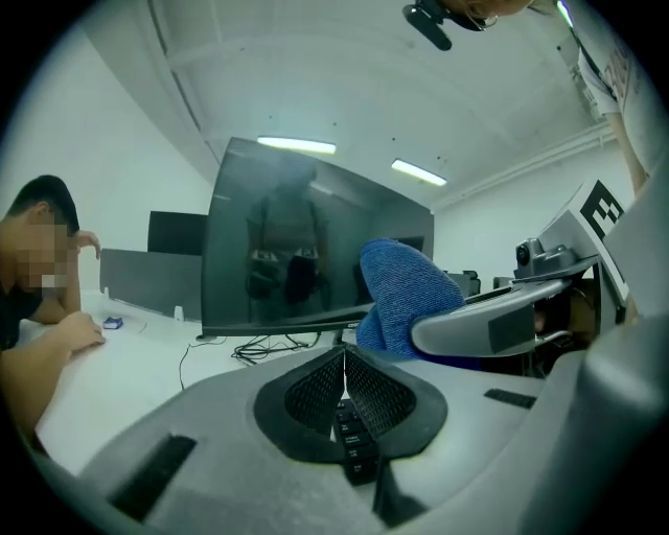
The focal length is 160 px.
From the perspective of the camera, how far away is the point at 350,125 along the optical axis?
2070 millimetres

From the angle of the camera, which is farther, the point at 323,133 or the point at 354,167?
the point at 354,167

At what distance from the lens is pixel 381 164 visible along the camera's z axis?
2946mm

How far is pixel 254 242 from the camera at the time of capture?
0.249 meters

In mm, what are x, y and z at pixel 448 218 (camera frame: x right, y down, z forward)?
(2706, -1205, 3380)

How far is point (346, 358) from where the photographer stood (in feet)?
0.320

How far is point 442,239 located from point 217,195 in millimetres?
4431

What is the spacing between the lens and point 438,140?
6.723 ft

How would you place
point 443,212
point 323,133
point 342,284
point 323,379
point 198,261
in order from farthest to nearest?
point 443,212, point 323,133, point 198,261, point 342,284, point 323,379

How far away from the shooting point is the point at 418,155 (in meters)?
2.513

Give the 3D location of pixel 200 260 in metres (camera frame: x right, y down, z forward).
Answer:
(-0.489, -0.023, 0.447)

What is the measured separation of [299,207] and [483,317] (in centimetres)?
30.1

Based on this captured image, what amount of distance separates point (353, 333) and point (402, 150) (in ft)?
10.963

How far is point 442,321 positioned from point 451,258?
13.550 feet

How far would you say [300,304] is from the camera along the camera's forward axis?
28.9 cm

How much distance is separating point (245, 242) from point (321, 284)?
0.160m

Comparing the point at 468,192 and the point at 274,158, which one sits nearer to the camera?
the point at 274,158

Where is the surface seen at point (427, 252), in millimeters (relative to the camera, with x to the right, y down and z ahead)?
(284, -49, 476)

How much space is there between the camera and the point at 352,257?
344 mm

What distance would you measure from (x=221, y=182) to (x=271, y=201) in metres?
0.094

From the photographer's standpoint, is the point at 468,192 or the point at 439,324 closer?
the point at 439,324

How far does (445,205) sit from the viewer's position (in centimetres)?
326.0

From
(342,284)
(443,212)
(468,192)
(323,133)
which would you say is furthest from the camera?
(443,212)
